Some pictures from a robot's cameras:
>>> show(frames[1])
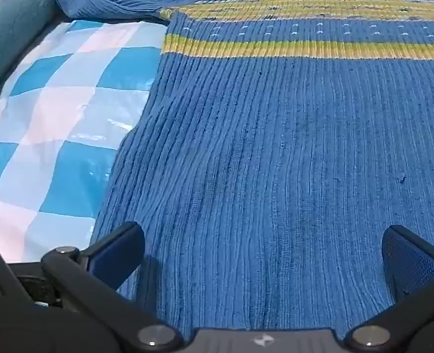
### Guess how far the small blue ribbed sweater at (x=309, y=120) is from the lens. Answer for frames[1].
Around 21.4 centimeters.

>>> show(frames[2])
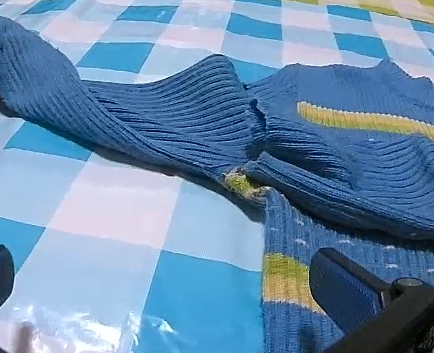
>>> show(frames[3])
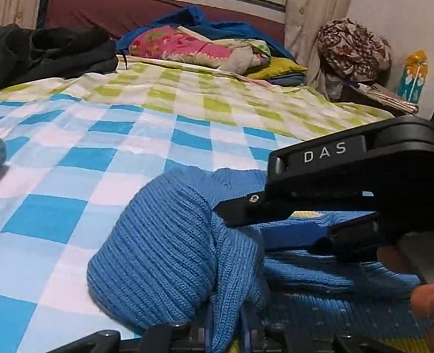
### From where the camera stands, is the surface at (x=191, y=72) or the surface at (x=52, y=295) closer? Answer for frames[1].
The surface at (x=52, y=295).

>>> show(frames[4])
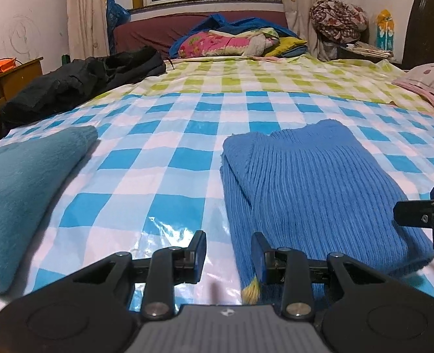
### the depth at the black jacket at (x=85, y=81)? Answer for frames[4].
Around 65.3 centimeters.

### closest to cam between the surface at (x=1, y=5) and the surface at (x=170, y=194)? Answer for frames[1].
The surface at (x=170, y=194).

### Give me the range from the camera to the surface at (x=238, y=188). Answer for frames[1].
Around 19.6 centimeters.

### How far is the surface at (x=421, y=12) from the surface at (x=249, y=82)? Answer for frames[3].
Around 147.6 centimeters.

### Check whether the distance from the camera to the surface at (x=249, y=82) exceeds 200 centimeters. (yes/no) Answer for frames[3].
No.

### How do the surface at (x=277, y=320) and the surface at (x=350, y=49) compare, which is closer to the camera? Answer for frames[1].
The surface at (x=277, y=320).

